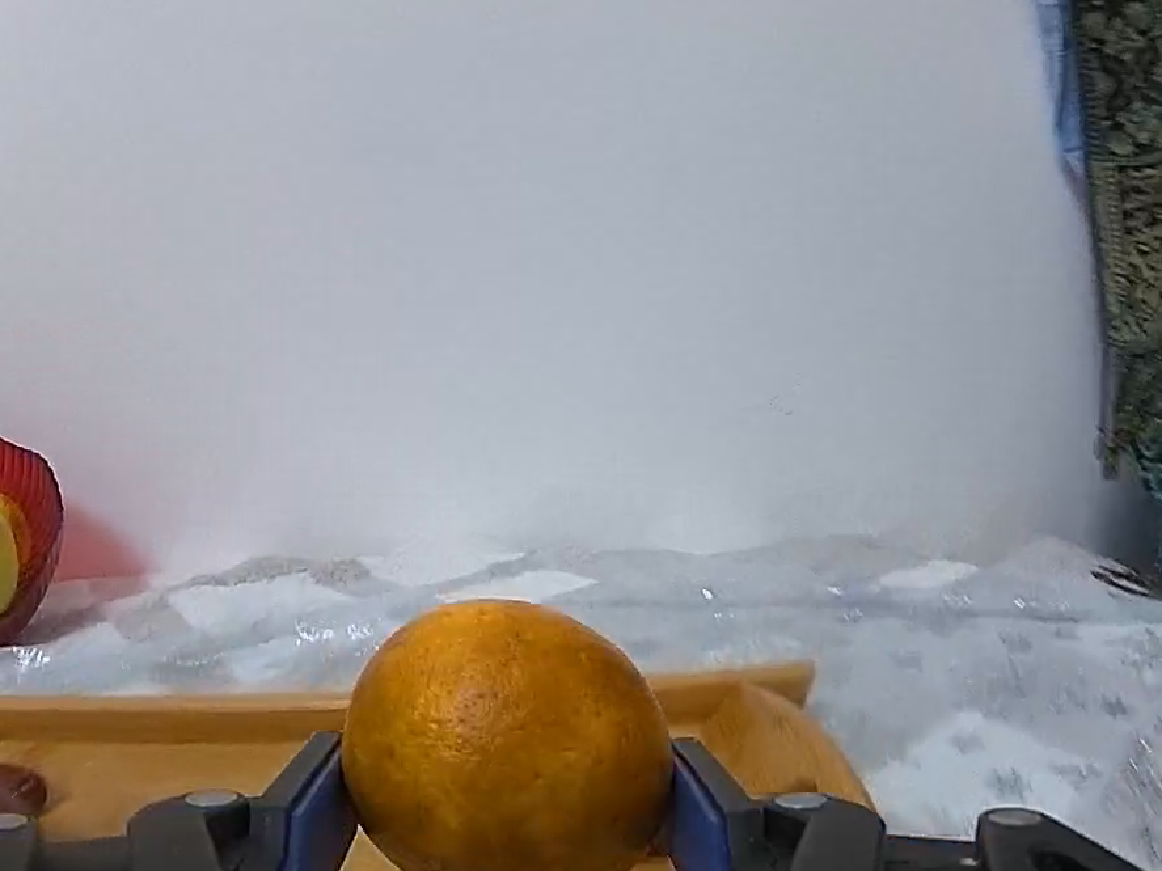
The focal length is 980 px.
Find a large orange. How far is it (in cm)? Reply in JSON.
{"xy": [508, 755], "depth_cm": 11.5}
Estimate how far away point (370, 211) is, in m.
0.599
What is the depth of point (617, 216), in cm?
59.3
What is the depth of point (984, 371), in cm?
60.8
